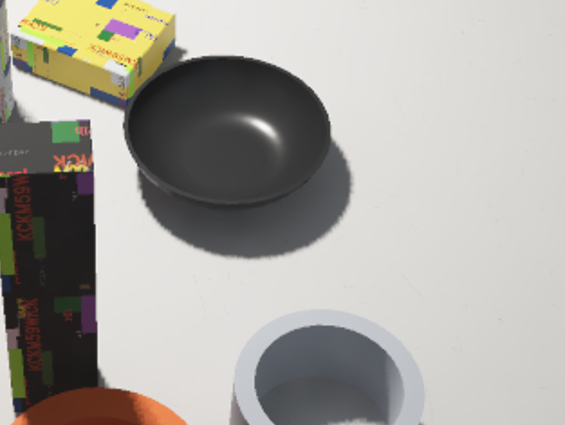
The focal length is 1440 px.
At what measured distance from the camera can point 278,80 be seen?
0.92 meters

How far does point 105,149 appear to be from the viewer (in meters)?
0.91

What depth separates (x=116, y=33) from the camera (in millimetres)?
933

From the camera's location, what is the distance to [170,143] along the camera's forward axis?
2.974ft

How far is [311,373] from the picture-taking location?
803 millimetres

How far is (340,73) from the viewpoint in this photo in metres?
0.97

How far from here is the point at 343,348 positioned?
783mm
